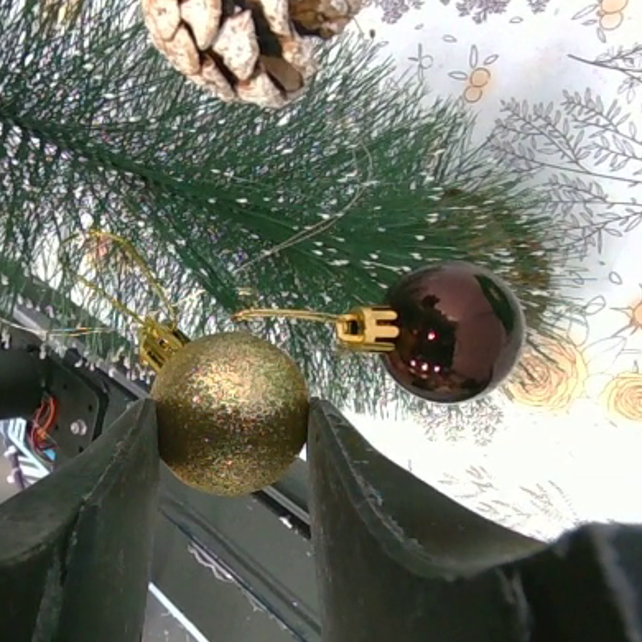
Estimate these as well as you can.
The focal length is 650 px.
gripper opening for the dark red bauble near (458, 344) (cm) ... 3
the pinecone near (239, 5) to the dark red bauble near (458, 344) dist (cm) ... 9
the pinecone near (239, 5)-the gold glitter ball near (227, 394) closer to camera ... pinecone
